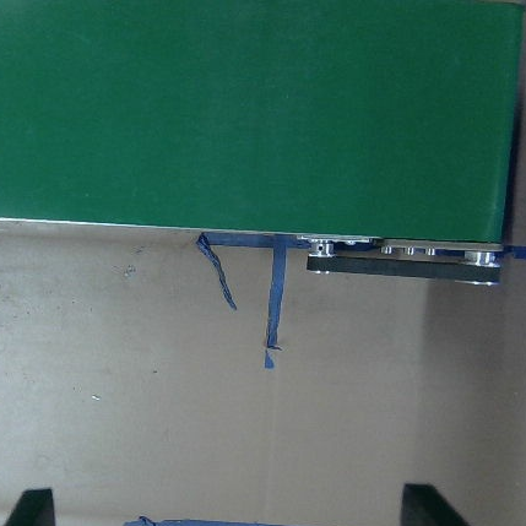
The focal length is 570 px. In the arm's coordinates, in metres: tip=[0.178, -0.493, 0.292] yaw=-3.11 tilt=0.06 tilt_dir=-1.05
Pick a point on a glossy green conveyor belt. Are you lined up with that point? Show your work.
Glossy green conveyor belt: at (342, 117)
Where the gripper would land: (210, 345)
Offset right in the picture ≈ 0.087 m
Offset up in the picture ≈ 0.158 m
Picture right, in the arm's axes = (cos(yaw), sin(yaw)) = (cos(-3.11), sin(-3.11)) = (-1.000, -0.032)
Picture up, in the arm's axes = (-sin(yaw), cos(yaw)) = (0.032, -1.000)
Move = offset right · picture right + offset up · picture up = 0.087 · (-1.000, -0.032) + 0.158 · (0.032, -1.000) = (-0.082, -0.161) m
Target = tip + move = (0.178, -0.493) + (-0.082, -0.161) = (0.096, -0.654) m
Distance to move = √((-0.082)² + (-0.161)²) = 0.181 m
Lined up (within 0.02 m)? 0.181 ≥ 0.02, so no
